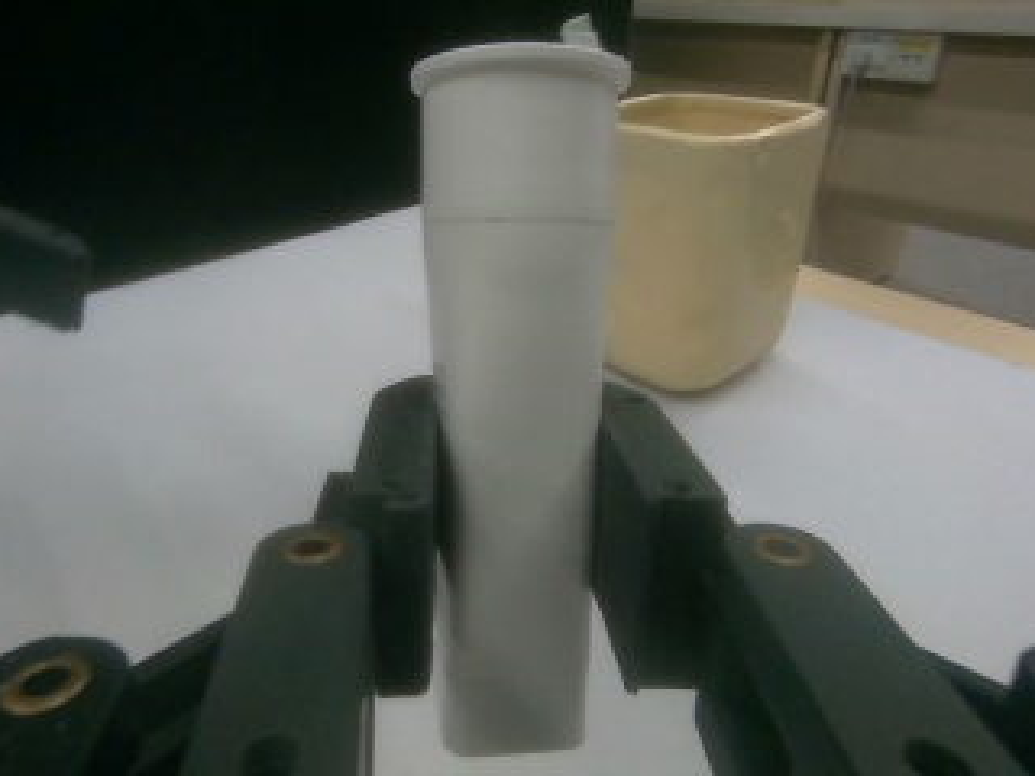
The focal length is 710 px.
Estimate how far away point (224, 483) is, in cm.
27.3
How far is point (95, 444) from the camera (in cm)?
30.0
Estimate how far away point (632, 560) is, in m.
0.07
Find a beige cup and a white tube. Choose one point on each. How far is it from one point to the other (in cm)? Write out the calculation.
Beige cup: at (719, 153), depth: about 24.6 cm
White tube: at (519, 98), depth: about 7.6 cm
Offset in the image plane: about 10.2 cm
Depth offset = 24.6 - 7.6 = 17.0 cm
Total distance = sqrt(offset in the image plane^2 + depth offset^2) = sqrt(10.2^2 + 17.0^2) = 19.8 cm
